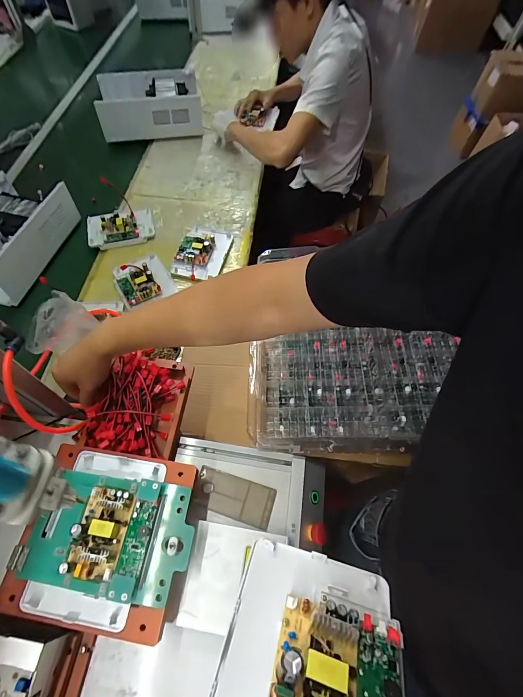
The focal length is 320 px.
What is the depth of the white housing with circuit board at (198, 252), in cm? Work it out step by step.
Opposite edges: (171, 274), (232, 236)
Physical size: about 19.9 cm
Size in the image = sqrt((232 - 171)^2 + (274 - 236)^2) = 72 px
Depth = focal length * physical size / size in the image = 320 * 19.9 / 72 = 88.4 cm
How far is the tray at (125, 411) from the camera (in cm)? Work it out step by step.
Opposite edges: (145, 354), (119, 453)
Physical size: about 16.6 cm
Size in the image = sqrt((145 - 119)^2 + (453 - 354)^2) = 102 px
Depth = focal length * physical size / size in the image = 320 * 16.6 / 102 = 52.1 cm
